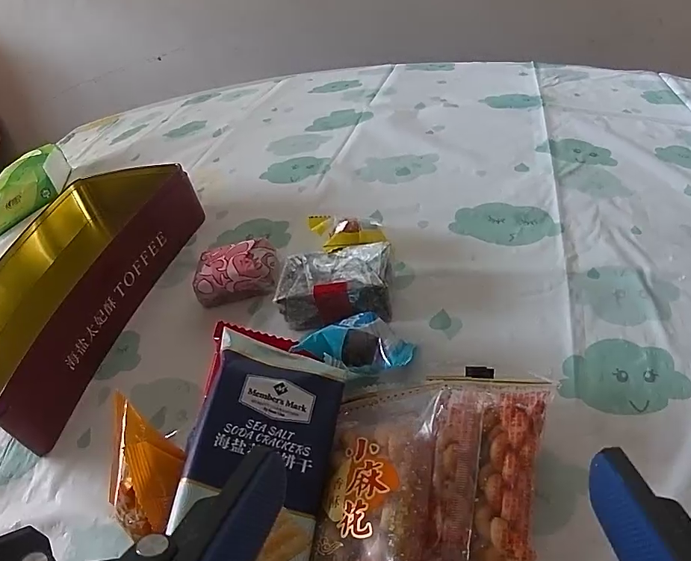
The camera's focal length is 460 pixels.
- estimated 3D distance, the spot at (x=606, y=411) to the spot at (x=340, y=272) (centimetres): 14.9
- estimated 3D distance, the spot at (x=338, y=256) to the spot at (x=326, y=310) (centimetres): 3.0
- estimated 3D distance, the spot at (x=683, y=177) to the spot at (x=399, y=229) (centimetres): 23.2
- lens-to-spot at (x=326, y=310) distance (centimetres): 24.1
